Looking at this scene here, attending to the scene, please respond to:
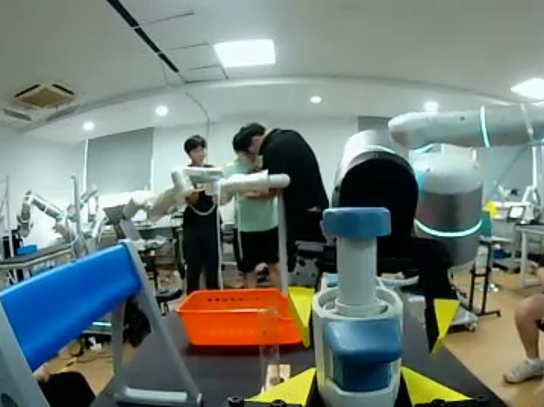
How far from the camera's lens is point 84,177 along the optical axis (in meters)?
5.840

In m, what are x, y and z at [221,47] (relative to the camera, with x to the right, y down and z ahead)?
(-0.576, -1.547, 2.932)

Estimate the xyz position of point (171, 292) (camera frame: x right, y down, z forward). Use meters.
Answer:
(-0.852, 0.692, 2.505)

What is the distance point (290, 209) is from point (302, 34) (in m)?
1.746

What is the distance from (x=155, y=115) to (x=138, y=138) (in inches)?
39.82

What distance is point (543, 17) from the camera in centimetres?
161.6

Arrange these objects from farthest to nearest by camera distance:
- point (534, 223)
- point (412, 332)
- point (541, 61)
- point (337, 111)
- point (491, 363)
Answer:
1. point (337, 111)
2. point (534, 223)
3. point (541, 61)
4. point (491, 363)
5. point (412, 332)

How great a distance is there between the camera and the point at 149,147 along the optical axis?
18.866ft

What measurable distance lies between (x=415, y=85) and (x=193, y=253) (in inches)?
135.44

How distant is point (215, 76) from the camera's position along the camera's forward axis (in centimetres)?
384.0

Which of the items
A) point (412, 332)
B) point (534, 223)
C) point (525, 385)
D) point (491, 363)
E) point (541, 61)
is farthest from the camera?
point (534, 223)

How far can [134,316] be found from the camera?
2.554 metres

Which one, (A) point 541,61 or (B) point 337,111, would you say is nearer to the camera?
(A) point 541,61

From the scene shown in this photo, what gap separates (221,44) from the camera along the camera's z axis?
289.4cm

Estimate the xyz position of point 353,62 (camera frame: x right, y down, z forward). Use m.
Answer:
(0.855, -1.680, 3.445)

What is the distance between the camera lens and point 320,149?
18.080 ft

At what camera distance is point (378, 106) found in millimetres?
4822

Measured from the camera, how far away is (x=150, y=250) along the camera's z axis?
92.63 inches

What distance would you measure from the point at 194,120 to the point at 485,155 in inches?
209.35

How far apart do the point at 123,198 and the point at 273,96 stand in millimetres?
3436

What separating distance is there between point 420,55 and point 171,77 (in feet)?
9.548

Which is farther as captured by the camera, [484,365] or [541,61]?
[541,61]

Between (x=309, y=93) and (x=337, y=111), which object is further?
(x=337, y=111)
